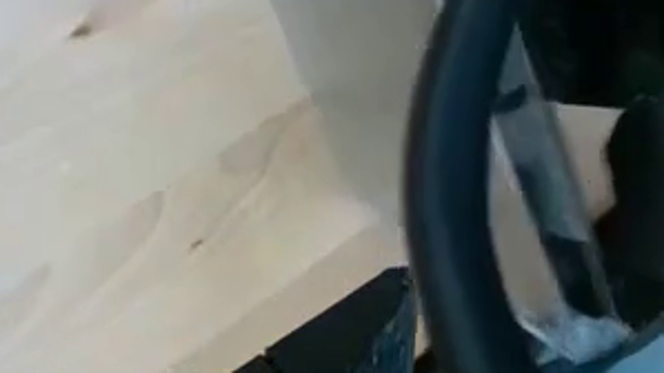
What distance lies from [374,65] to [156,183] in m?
0.075

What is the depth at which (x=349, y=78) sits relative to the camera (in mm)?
230

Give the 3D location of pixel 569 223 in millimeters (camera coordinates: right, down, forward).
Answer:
(52, 8, 152)

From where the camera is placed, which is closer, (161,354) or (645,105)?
(645,105)

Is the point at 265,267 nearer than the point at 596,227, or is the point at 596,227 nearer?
the point at 596,227

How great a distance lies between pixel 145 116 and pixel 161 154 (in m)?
0.012

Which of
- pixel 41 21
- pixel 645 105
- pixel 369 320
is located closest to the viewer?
pixel 369 320

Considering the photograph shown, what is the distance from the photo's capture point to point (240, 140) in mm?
227

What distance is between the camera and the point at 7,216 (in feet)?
0.717

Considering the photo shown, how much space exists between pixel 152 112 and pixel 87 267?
0.161 ft

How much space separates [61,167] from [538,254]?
0.138 m

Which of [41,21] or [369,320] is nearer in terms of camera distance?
[369,320]

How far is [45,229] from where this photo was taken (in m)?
0.221

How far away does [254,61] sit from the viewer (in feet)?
0.735

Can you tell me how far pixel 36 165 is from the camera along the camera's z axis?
21.8 centimetres

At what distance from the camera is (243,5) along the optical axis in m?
0.221

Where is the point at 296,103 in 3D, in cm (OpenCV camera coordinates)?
(-1.0, -2.6, 22.8)

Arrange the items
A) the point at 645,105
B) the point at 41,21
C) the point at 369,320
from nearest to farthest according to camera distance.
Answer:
1. the point at 369,320
2. the point at 645,105
3. the point at 41,21

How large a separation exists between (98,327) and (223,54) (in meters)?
0.089

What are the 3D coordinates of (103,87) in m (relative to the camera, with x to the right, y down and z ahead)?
(-0.064, -0.028, 0.218)

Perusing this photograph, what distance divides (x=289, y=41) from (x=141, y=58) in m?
0.043

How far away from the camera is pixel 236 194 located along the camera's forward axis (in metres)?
0.229

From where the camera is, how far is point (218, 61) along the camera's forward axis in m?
0.222
